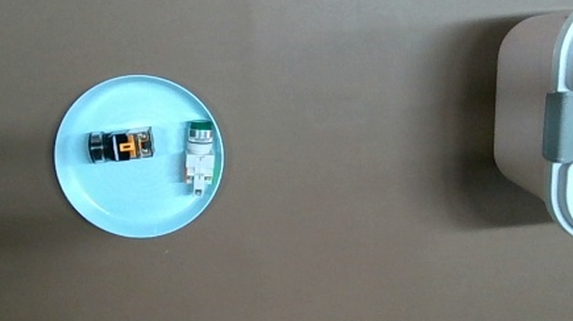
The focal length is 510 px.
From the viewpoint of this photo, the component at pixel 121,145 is 54.4 cm away.
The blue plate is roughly 18.7 cm across.
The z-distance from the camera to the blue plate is 58.8 cm.
